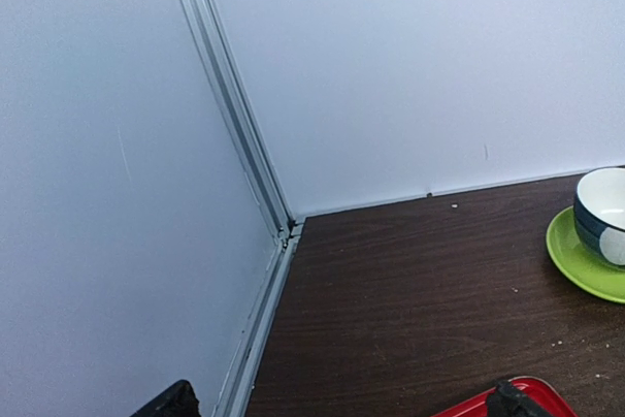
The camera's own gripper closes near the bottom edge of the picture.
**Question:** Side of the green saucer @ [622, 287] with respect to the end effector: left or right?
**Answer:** Right

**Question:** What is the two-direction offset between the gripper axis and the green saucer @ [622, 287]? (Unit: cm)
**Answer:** Right by 24.6 centimetres, down by 5.8 centimetres

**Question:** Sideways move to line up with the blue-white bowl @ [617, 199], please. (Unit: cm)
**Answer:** Right by 28.1 centimetres

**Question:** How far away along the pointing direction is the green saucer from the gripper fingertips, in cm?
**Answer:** 12.8 centimetres

